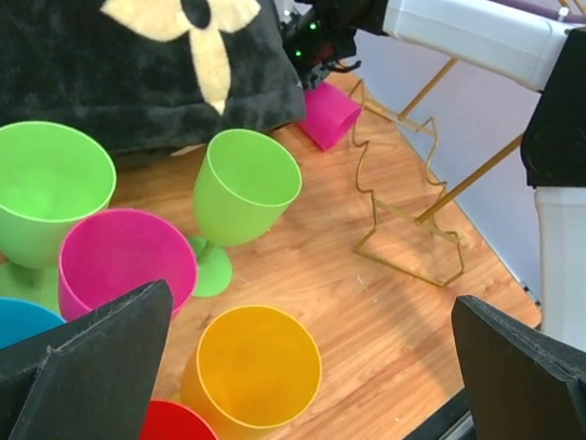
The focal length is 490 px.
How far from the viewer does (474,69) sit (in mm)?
833

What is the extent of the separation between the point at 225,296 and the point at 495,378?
16.69 inches

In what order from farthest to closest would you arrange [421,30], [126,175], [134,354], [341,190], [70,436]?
[341,190]
[126,175]
[421,30]
[134,354]
[70,436]

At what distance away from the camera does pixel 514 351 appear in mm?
102

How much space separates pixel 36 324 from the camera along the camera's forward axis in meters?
0.27

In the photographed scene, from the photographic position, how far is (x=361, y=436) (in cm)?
48.7

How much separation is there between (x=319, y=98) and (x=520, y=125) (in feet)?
1.17

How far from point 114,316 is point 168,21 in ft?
1.15

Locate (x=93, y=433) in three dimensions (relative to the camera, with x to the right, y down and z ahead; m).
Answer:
(-0.041, 0.044, 0.100)

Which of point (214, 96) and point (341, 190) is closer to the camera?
point (214, 96)

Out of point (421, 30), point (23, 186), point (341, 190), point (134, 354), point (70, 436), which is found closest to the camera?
point (70, 436)

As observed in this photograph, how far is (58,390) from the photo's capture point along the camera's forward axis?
0.283 feet

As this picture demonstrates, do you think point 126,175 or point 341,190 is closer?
point 126,175

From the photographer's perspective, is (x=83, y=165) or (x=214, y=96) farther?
(x=214, y=96)

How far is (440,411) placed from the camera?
552 millimetres

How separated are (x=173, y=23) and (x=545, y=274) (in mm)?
409

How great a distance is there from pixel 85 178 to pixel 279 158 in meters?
0.16

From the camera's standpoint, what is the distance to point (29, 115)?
14.59 inches

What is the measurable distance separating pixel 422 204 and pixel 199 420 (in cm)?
58.5

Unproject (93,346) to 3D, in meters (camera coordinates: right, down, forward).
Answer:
(-0.041, 0.026, 0.100)

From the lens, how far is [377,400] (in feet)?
1.71

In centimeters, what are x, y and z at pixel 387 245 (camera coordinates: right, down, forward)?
(13.3, 3.6, 67.9)

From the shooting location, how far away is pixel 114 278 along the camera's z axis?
374mm
